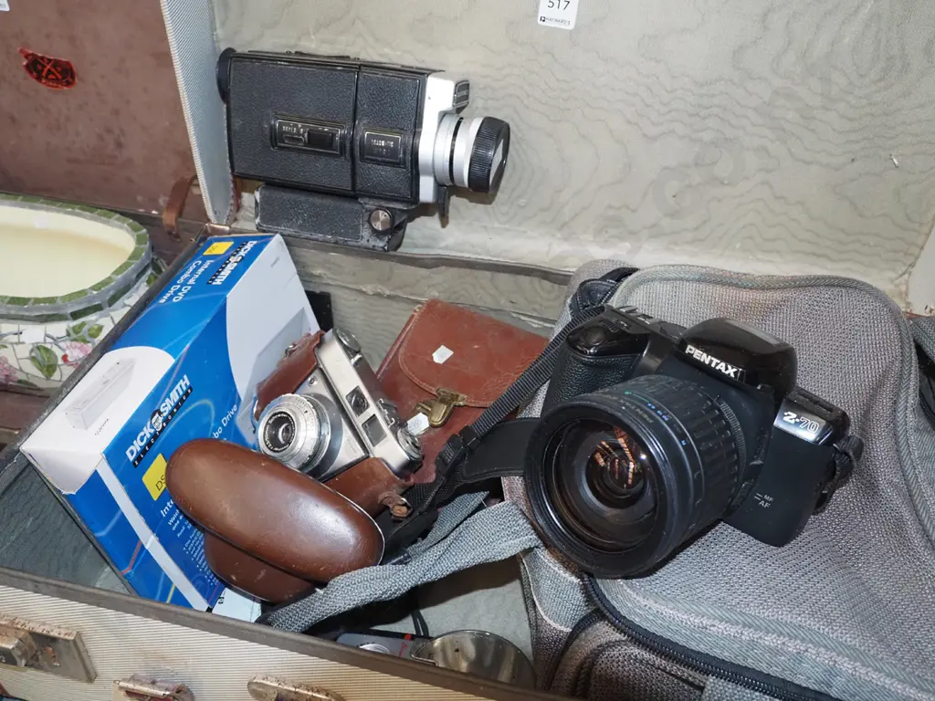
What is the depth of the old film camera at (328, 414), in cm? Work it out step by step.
Edges: (257, 445), (421, 446)
Real size ~ 12.0 cm
Size in the image = sqrt((421 - 257)**2 + (446 - 445)**2) = 164 px
Focal length ~ 760 px
Depth = focal length * real size / size in the image = 760 * 12.0 / 164 = 55.6 cm
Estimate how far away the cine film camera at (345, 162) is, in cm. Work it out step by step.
Edges: (217, 90), (510, 135)
Real size ~ 24.0 cm
Size in the image = sqrt((510 - 217)**2 + (135 - 90)**2) = 296 px
Depth = focal length * real size / size in the image = 760 * 24.0 / 296 = 61.6 cm
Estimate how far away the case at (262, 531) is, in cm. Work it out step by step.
Edges: (170, 458), (378, 563)
Real size ~ 14.0 cm
Size in the image = sqrt((378 - 170)**2 + (563 - 458)**2) = 233 px
Depth = focal length * real size / size in the image = 760 * 14.0 / 233 = 45.7 cm
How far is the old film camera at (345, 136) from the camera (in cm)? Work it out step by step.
Edges: (217, 90), (510, 135)
Real size ~ 24.0 cm
Size in the image = sqrt((510 - 217)**2 + (135 - 90)**2) = 296 px
Depth = focal length * real size / size in the image = 760 * 24.0 / 296 = 61.6 cm
